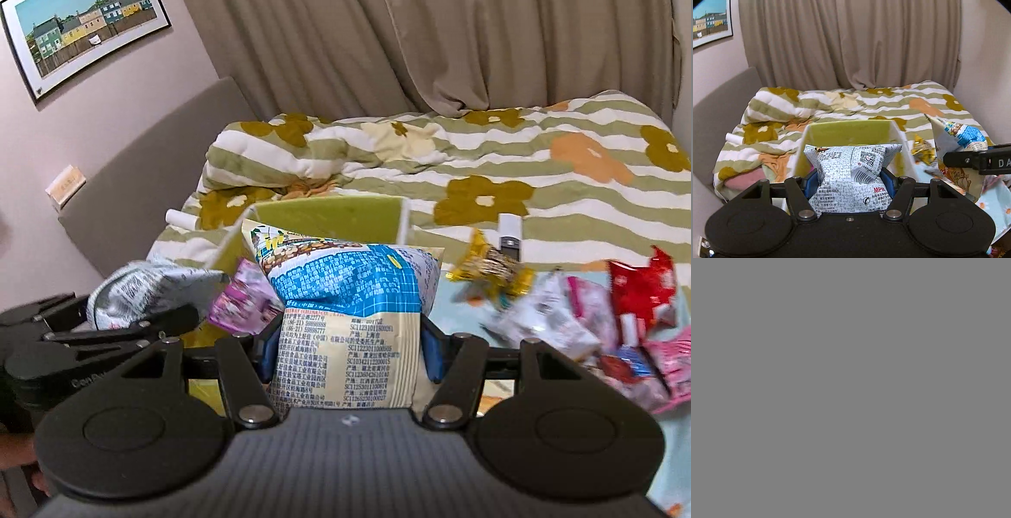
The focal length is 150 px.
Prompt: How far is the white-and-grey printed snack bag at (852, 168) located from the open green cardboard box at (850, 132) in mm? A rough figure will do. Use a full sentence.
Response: A straight line from the white-and-grey printed snack bag at (852, 168) to the open green cardboard box at (850, 132) would be 328 mm long.

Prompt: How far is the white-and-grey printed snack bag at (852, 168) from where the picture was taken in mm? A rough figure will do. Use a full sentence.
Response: In camera coordinates, the white-and-grey printed snack bag at (852, 168) has a depth of 116 mm.

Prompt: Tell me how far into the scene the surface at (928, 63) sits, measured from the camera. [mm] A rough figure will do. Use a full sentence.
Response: The distance between the camera and the surface at (928, 63) comes out to 1236 mm.

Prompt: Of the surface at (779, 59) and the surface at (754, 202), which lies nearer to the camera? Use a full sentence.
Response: For the surface at (779, 59) versus the surface at (754, 202), closer to the camera is the surface at (754, 202).

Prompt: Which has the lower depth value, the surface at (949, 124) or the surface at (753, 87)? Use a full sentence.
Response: In the depth comparison of the surface at (949, 124) and the surface at (753, 87), the closer one is the surface at (949, 124).

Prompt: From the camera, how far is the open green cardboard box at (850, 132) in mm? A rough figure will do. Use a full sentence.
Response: The z-distance from the camera to the open green cardboard box at (850, 132) is 441 mm.

